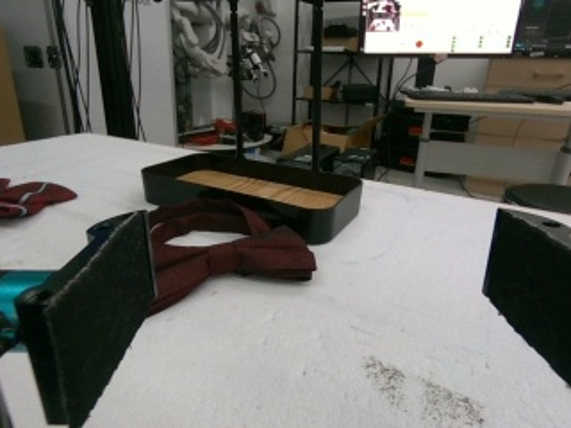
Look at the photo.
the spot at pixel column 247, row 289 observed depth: 241 millimetres
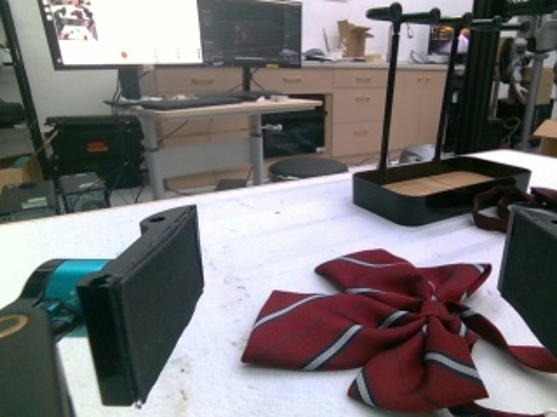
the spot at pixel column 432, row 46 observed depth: 3372 millimetres
